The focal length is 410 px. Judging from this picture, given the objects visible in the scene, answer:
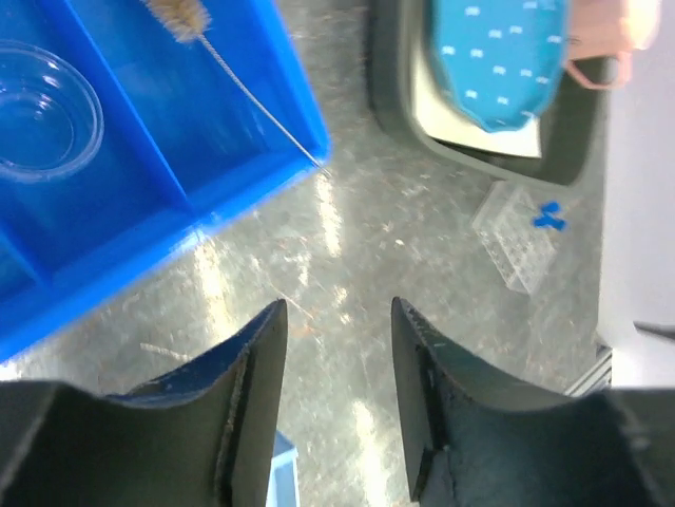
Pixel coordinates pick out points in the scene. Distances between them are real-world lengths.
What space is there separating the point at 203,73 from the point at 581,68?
1.524ft

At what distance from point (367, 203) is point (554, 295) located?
41.9 centimetres

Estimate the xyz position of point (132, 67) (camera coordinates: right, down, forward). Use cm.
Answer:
(-13.4, -11.9, 26.0)

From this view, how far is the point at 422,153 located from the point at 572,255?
0.392m

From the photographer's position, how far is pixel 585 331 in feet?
2.461

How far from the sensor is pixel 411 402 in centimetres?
9.9

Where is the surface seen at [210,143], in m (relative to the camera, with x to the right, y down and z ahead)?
(-0.095, -0.080, 0.294)

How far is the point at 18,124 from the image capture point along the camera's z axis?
0.230 meters

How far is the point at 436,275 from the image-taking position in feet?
1.549

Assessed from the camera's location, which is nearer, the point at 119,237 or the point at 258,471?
the point at 258,471

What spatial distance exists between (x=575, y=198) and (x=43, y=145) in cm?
68.2

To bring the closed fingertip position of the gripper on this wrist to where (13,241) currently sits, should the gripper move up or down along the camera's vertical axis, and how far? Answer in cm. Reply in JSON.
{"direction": "up", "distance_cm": 2.5}

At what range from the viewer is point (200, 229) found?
219 mm

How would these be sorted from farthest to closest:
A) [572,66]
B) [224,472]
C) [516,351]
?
1. [516,351]
2. [572,66]
3. [224,472]

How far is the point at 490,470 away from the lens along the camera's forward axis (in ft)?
0.185

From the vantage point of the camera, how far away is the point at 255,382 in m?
0.091

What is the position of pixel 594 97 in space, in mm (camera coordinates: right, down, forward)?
(319, -200, 521)

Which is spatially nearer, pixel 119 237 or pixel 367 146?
pixel 119 237

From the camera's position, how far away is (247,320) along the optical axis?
0.338 meters

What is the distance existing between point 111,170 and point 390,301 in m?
0.282

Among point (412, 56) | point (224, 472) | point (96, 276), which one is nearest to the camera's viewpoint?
point (224, 472)

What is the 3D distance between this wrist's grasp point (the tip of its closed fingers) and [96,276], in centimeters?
12.8

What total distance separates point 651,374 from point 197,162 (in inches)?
35.46

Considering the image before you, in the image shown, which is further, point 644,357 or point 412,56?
point 644,357

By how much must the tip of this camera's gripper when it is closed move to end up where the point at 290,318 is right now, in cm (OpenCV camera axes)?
(-4.5, 3.7, 21.3)

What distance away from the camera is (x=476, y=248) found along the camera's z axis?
0.512m

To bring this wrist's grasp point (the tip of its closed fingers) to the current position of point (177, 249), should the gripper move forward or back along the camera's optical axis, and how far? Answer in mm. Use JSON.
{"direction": "forward", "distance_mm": 64}
